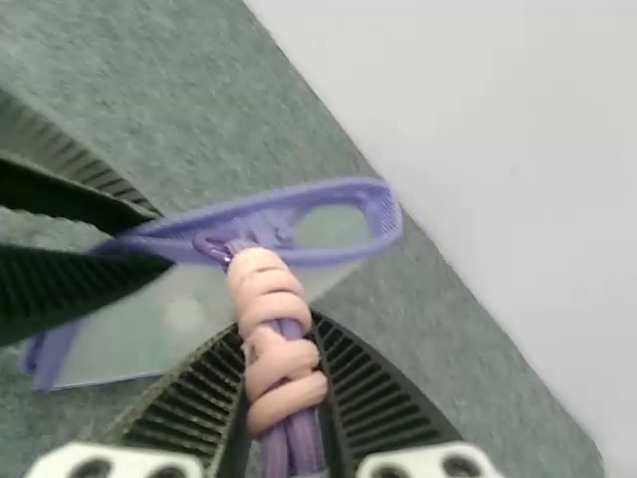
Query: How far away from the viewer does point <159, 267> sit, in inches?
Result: 5.8 inches
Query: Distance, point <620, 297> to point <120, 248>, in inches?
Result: 20.1 inches
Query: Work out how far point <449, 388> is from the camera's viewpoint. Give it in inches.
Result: 19.0 inches
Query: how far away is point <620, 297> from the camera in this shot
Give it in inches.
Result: 18.9 inches
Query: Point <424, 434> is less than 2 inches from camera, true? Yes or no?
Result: no
